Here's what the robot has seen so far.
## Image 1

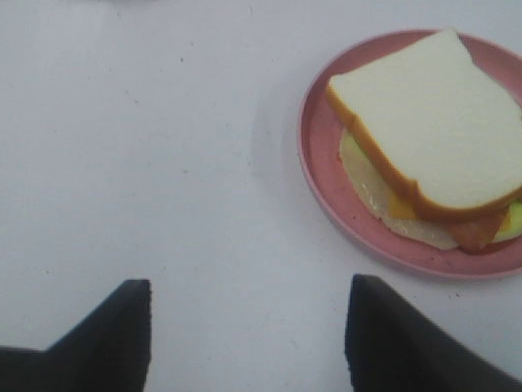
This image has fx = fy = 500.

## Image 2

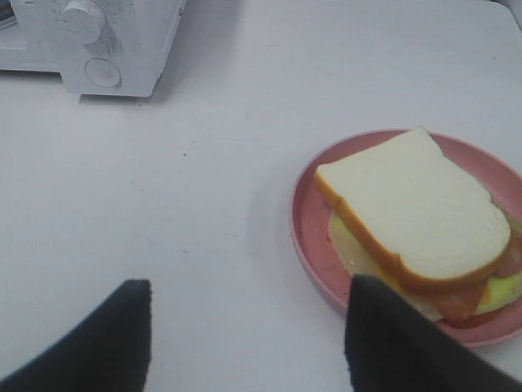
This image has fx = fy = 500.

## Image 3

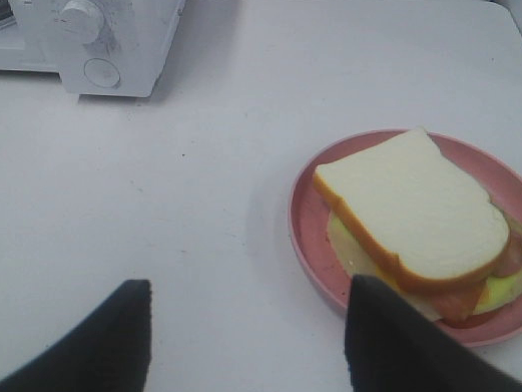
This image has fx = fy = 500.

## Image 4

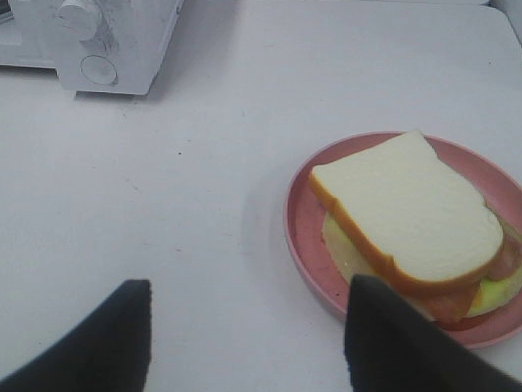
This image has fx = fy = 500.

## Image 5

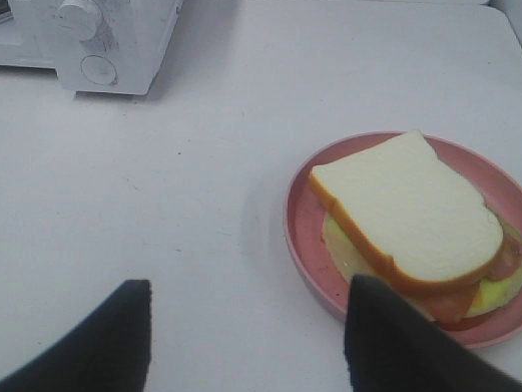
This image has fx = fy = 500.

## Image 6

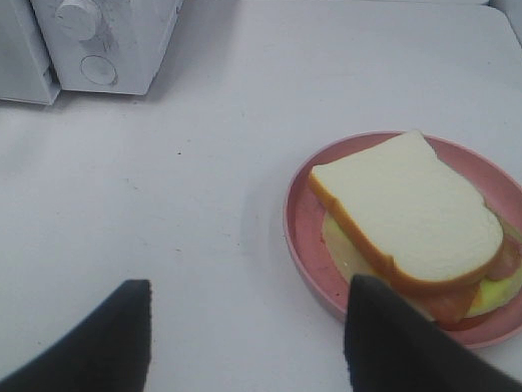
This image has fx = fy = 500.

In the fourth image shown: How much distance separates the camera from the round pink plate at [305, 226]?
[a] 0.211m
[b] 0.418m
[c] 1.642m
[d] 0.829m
[b]
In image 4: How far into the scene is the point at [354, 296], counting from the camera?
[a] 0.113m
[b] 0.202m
[a]
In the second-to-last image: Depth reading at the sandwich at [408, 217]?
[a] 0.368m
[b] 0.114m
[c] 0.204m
[a]
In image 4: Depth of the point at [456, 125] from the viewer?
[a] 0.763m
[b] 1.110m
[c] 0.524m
[c]
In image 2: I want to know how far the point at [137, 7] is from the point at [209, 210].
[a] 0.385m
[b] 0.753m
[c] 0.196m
[c]
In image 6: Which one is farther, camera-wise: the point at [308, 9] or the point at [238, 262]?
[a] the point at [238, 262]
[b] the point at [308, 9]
[b]
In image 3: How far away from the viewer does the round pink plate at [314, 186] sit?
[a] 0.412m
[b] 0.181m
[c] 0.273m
[a]
